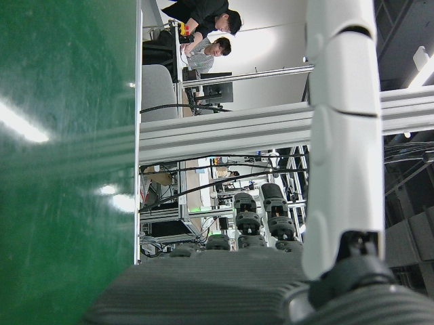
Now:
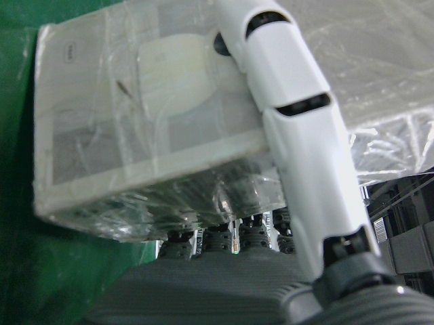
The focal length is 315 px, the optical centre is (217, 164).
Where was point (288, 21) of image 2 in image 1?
moved
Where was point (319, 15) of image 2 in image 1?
out of view
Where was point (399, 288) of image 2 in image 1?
on the gripper
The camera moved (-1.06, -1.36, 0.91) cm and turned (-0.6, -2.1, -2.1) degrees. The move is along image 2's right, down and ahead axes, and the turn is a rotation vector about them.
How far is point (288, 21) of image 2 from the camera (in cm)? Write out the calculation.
Match in image 1: it moved, so can't triangulate
Depth by eye ≈ 9.8 cm
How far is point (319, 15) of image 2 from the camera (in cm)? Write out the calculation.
Match in image 1: out of view, so can't triangulate
Depth by eye ≈ 12.0 cm
